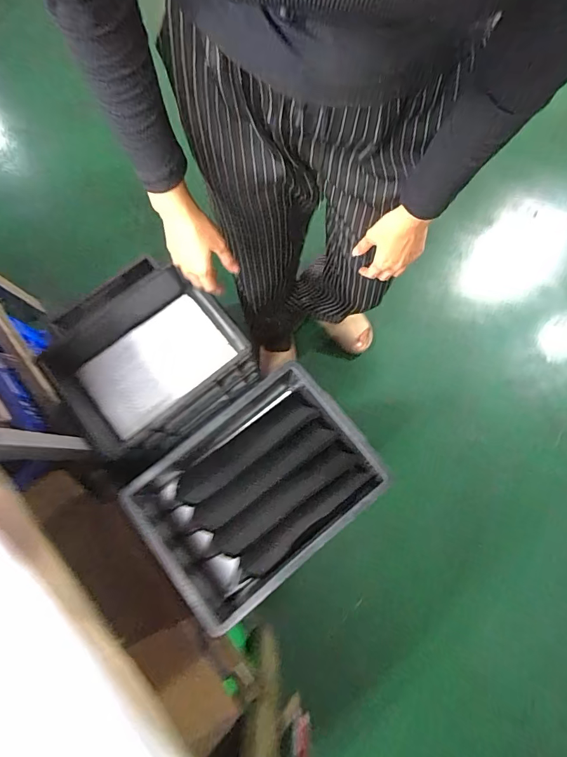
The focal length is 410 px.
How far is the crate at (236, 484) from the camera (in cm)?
64.6
